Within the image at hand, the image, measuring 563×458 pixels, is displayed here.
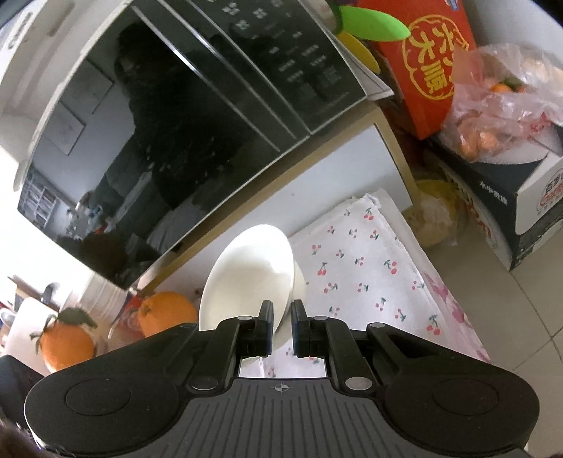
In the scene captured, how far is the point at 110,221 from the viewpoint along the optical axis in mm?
302

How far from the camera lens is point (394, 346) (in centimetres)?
7.2

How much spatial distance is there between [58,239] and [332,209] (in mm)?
427

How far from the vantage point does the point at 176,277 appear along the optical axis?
1.473 feet

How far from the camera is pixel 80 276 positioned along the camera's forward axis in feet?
1.358

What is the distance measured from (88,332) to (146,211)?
0.242 m

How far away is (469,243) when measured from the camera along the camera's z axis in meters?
0.500

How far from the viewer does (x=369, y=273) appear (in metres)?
0.277

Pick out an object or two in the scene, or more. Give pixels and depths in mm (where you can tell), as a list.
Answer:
- dark box (510,211)
- red carton (426,66): 335 mm
- white plate (246,275): 206 mm

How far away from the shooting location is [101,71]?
0.177 metres

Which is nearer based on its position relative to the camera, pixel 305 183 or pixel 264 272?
pixel 264 272

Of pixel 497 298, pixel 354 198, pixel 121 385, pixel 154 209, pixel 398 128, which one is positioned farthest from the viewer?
pixel 398 128

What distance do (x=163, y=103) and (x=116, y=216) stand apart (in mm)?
164

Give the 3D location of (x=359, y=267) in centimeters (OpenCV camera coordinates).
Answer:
(8.8, 2.7, 29.3)

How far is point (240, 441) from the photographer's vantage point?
0.127 feet

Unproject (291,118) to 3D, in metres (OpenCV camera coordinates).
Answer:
(0.010, -0.130, 0.252)

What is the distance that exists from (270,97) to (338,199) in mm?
194

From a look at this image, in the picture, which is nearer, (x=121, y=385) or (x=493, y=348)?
(x=121, y=385)
